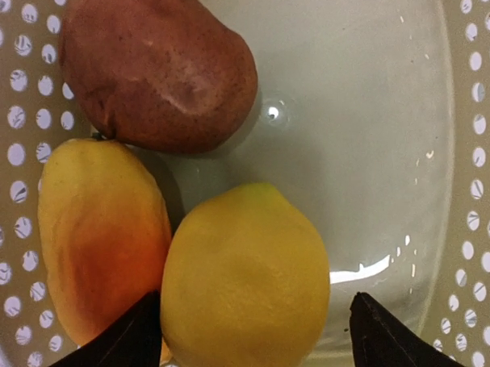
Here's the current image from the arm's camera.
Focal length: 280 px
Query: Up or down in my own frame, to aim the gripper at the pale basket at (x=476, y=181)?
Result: up
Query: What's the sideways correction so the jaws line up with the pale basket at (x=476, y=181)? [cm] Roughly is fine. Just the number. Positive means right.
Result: 10
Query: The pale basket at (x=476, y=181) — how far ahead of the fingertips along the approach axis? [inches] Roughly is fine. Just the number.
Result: 1
